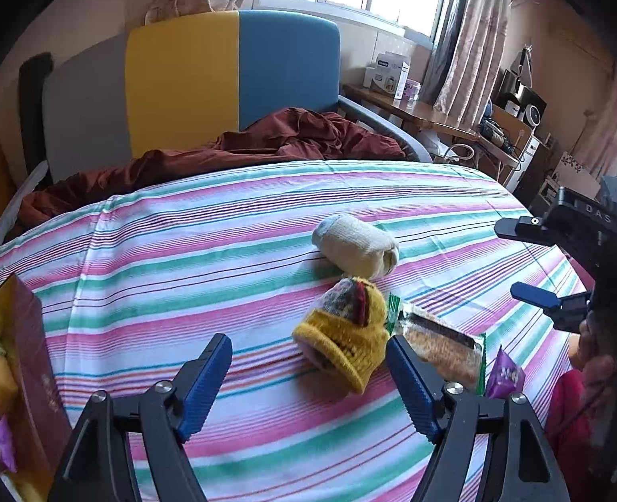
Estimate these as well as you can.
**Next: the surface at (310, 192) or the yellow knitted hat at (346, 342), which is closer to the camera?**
yellow knitted hat at (346, 342)

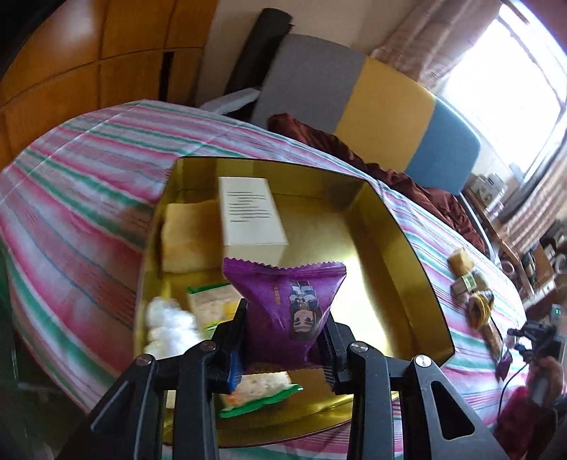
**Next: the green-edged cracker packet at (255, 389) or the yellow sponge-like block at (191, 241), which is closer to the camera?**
green-edged cracker packet

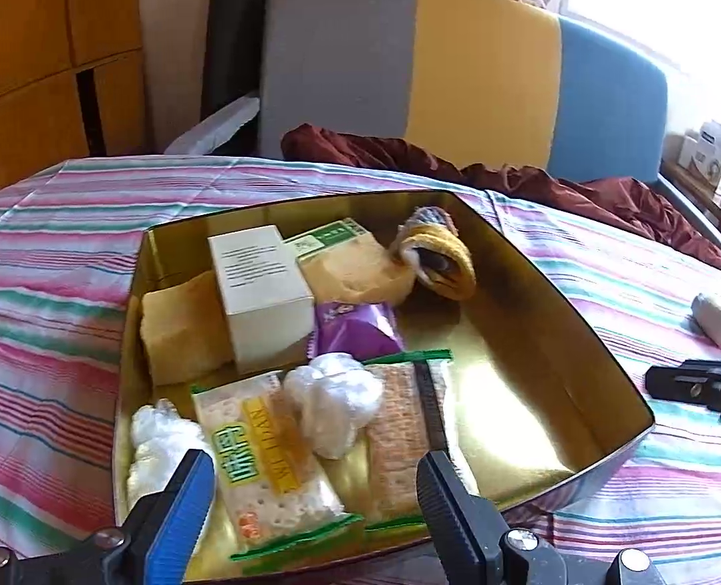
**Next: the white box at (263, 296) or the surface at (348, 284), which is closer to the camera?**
white box at (263, 296)

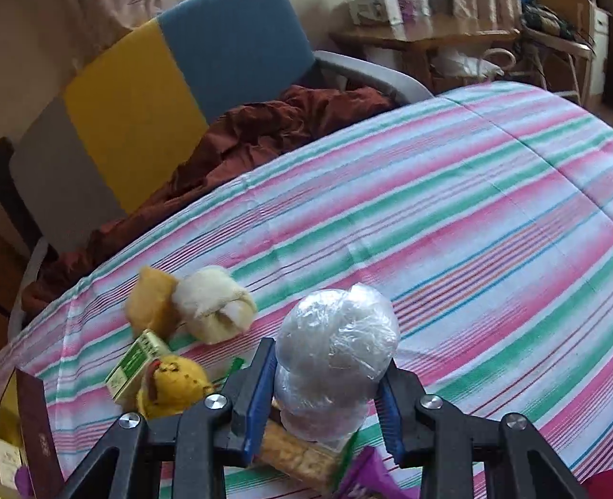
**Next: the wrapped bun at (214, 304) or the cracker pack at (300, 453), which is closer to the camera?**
cracker pack

